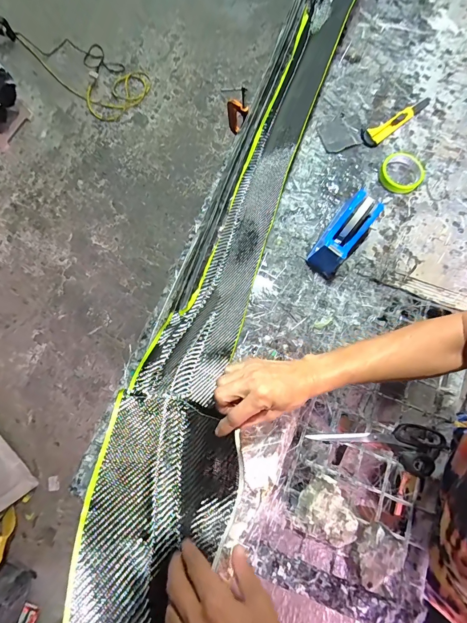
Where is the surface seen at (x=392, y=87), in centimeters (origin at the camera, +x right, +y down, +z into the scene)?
(38.9, -54.8, 76.0)

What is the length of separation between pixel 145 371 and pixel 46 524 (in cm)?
124.6

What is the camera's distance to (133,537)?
36.6cm

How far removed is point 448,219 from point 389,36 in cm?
51.5

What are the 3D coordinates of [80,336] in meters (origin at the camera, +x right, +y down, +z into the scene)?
(-0.702, 0.115, 1.422)

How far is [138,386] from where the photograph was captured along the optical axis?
464 mm

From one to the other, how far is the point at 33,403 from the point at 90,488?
4.040 feet

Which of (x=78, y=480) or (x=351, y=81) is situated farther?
(x=351, y=81)

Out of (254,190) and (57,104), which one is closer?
(254,190)

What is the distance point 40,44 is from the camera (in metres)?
1.748

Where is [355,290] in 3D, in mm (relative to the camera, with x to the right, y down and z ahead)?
(255, -44, 648)

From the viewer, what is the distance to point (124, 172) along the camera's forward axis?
1588 mm

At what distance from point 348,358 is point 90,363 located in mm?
1282

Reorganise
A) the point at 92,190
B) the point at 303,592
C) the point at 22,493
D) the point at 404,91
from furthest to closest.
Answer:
the point at 92,190, the point at 22,493, the point at 404,91, the point at 303,592

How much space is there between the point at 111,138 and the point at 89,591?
6.050ft

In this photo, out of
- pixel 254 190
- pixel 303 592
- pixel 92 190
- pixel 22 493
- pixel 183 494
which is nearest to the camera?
pixel 183 494

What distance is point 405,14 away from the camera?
0.824 metres

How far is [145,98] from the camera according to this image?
5.435 ft

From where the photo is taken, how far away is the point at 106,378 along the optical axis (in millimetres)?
1381

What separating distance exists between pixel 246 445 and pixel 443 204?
65.9 cm

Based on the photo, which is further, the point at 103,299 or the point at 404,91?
the point at 103,299

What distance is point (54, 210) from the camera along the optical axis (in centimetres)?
153.5

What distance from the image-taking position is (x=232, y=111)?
72.6 cm
